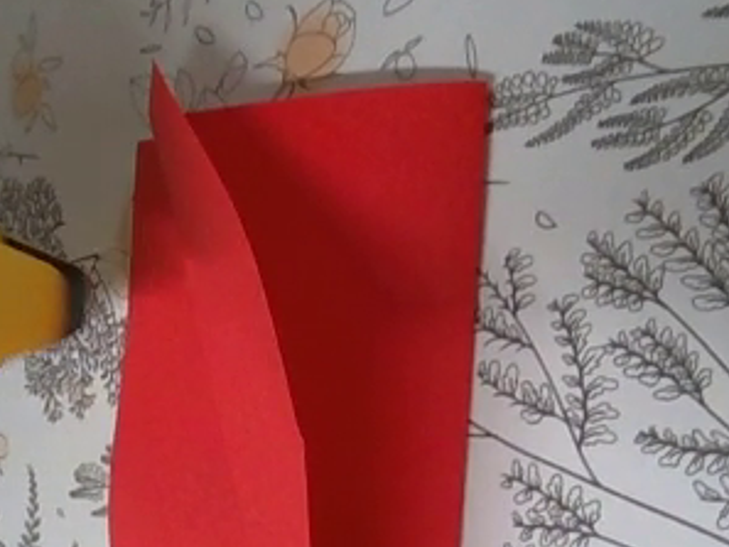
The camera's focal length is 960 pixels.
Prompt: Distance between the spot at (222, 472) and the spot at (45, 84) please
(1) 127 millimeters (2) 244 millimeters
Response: 1

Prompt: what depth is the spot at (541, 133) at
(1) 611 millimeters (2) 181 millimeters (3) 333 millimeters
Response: 2

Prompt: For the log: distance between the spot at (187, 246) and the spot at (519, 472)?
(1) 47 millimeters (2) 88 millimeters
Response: 2

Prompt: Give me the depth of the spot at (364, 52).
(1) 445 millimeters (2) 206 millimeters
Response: 2

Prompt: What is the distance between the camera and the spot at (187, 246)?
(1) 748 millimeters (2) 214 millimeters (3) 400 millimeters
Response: 2

